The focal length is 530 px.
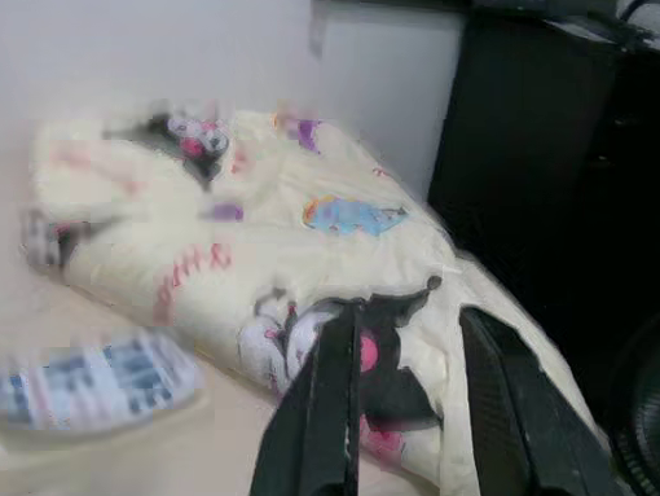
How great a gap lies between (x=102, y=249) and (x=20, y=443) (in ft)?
0.813

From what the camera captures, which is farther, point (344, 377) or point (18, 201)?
point (18, 201)

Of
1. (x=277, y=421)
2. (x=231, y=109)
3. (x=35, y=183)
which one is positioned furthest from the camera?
(x=231, y=109)

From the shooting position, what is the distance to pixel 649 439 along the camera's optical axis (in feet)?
2.249

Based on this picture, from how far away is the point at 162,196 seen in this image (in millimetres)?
876

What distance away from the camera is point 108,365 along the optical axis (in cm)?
60.4

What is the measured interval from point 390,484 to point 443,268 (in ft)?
0.861

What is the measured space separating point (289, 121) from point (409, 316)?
660 millimetres

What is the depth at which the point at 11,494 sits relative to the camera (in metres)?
0.483

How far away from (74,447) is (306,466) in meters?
0.527

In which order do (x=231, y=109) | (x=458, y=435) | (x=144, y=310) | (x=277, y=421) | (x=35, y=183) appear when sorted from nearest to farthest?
(x=277, y=421) < (x=458, y=435) < (x=144, y=310) < (x=35, y=183) < (x=231, y=109)

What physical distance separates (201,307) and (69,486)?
0.213 m

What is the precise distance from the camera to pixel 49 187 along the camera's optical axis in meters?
0.828

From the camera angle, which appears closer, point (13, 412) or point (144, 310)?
point (13, 412)

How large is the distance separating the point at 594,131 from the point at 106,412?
86.8 cm

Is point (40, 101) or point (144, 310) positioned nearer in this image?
point (144, 310)

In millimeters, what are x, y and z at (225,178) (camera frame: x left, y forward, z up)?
(182, 948, 123)

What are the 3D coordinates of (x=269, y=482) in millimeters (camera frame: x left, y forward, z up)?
(8, 70, -31)

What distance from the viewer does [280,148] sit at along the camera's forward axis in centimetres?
105.8

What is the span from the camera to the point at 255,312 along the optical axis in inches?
23.40

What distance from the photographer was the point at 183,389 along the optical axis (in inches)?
22.27

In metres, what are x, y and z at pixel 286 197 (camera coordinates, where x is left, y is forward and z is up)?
(0.073, 0.916, 0.086)

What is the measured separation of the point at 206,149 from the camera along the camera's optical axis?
989mm
